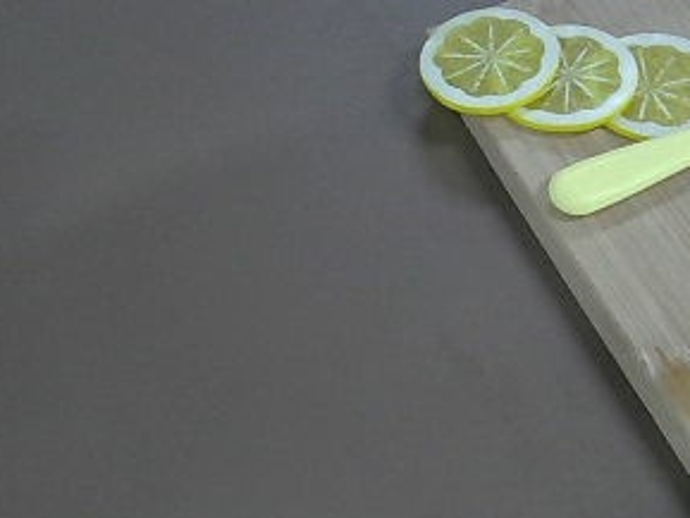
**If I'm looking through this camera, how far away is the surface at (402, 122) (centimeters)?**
around 47.4 cm

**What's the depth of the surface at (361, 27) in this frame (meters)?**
around 0.508 m

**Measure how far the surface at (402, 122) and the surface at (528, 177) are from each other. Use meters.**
around 0.069 m

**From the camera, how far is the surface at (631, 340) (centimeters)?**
around 38.8 cm

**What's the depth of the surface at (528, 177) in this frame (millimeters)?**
around 431 mm

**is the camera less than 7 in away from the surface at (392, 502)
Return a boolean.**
false

